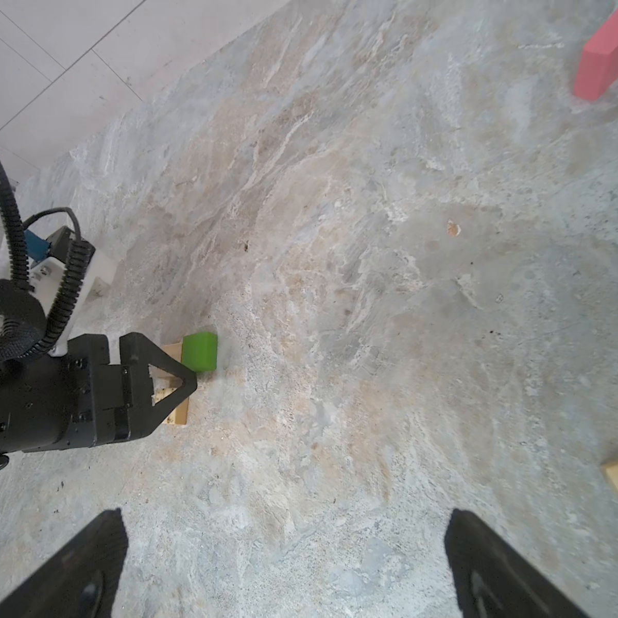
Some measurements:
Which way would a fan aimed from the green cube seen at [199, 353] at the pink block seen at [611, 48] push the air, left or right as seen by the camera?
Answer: right
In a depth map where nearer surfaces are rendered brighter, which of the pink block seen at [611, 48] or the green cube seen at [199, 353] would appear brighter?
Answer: the pink block
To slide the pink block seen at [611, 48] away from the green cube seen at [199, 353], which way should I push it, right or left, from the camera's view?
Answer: right
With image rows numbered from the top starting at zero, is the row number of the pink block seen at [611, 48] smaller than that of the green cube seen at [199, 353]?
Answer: yes
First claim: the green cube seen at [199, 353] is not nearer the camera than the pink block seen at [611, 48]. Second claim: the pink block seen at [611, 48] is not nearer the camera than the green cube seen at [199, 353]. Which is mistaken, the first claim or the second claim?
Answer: the second claim
